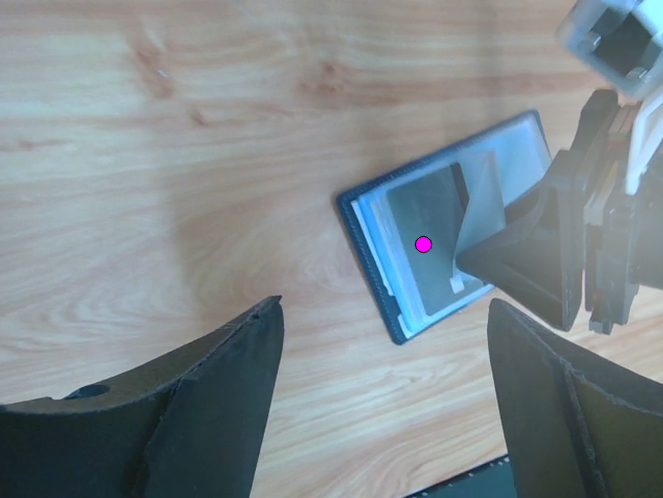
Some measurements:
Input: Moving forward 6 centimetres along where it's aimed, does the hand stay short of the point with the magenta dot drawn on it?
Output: yes
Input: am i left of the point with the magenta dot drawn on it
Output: yes
